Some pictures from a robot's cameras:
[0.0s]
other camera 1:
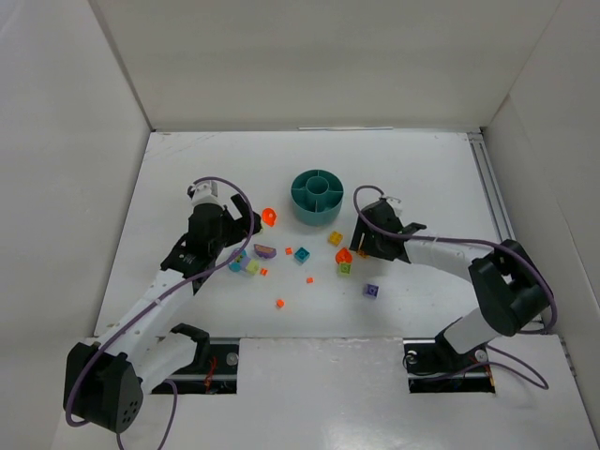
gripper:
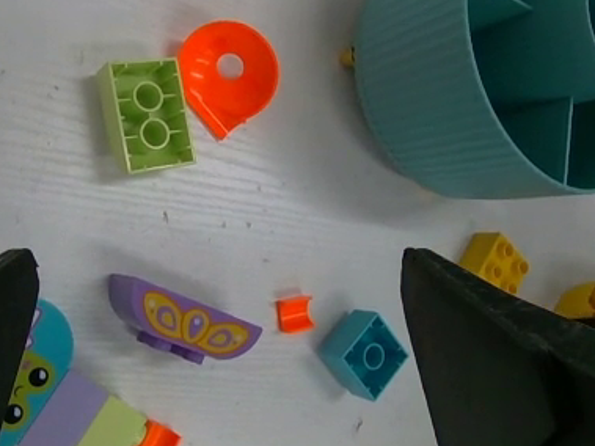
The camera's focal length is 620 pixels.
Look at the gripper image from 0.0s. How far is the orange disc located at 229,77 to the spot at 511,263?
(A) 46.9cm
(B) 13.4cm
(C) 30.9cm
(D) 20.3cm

D

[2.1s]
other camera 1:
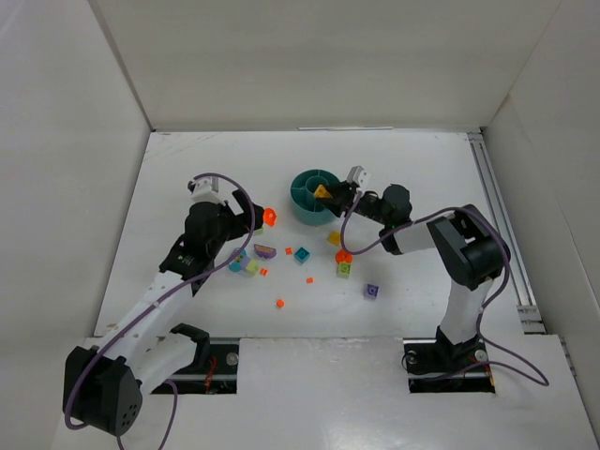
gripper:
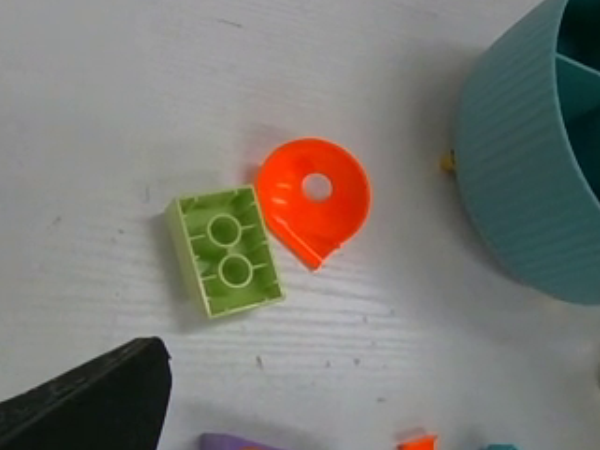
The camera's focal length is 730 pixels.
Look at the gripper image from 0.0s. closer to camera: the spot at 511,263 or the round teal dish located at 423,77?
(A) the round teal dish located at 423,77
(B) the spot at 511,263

A

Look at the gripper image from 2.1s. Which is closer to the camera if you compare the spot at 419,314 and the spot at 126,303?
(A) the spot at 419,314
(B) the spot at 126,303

B

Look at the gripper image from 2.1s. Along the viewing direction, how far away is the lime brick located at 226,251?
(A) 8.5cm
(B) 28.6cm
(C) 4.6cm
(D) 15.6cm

B

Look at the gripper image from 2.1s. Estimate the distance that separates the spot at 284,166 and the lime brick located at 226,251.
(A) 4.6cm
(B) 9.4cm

A

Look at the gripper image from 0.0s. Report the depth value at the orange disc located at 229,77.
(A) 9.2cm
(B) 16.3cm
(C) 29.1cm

C

